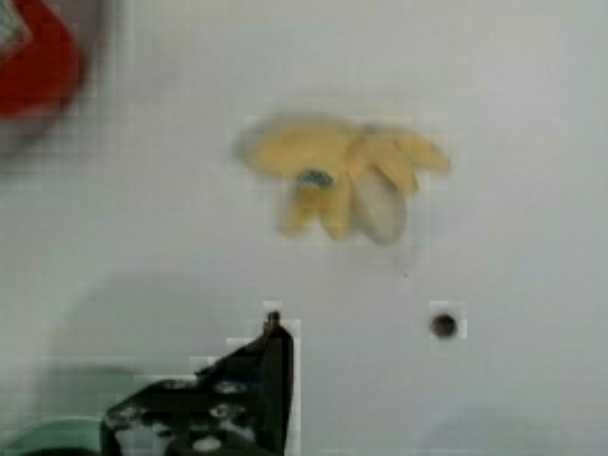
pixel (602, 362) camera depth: 43.7 cm
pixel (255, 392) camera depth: 12.1 cm
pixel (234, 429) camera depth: 10.7 cm
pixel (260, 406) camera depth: 11.6 cm
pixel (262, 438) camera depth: 11.2 cm
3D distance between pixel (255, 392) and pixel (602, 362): 37.3 cm
